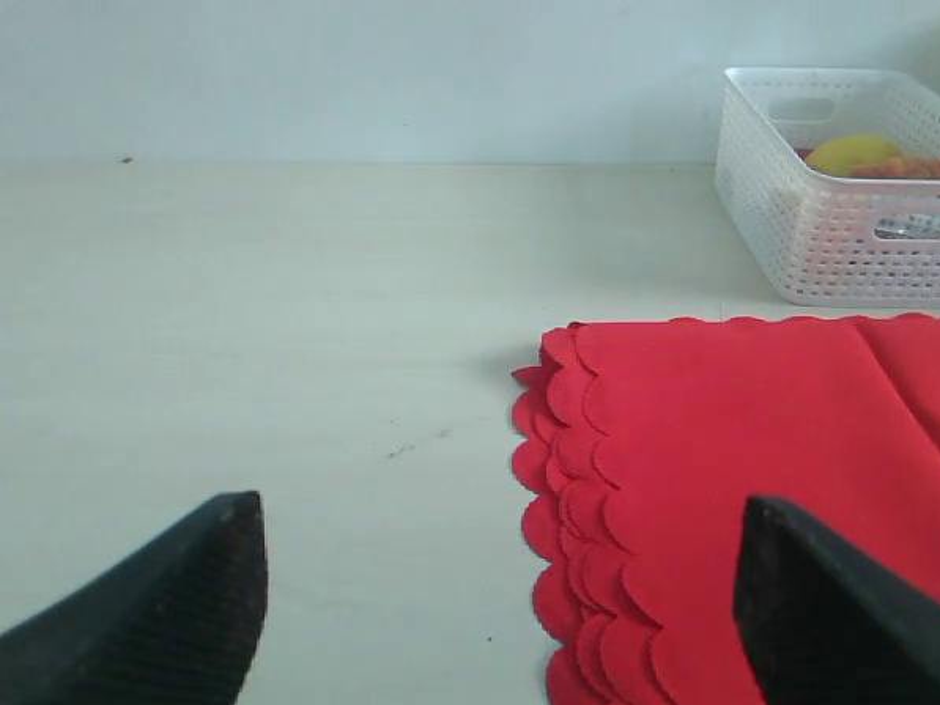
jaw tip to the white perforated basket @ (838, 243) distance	40.0 centimetres
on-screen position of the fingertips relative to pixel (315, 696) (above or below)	above
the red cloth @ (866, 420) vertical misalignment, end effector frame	down 9.9 centimetres
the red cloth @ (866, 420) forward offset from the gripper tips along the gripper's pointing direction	24.6 centimetres
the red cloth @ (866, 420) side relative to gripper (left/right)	right
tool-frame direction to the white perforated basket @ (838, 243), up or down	down
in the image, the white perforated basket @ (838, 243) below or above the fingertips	above
